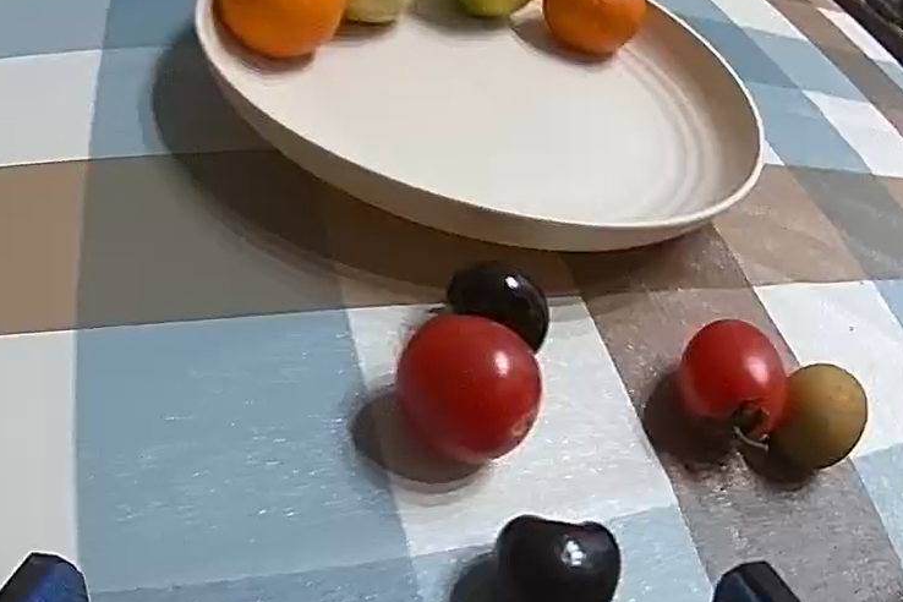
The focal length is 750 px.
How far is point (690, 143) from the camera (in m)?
0.256
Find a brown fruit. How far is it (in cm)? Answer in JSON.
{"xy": [822, 423], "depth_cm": 16.2}
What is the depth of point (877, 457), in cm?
18.7
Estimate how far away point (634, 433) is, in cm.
17.6
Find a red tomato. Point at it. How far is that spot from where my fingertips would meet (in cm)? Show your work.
Where the fingertips would meet: pixel (397, 538), depth ≈ 13.1 cm
Red tomato: pixel (469, 375), depth ≈ 14.4 cm
Ahead = object depth − fingertip depth = 14.4 − 13.1 = 1.3 cm
Right of the fingertips ≈ 1.4 cm
Down from the fingertips ≈ -2.8 cm
Distance = √(ahead² + right² + down²) = √(1.3² + 1.4² + (-2.8)²) = 3.4 cm
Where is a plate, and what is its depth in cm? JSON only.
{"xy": [449, 120], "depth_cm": 23.8}
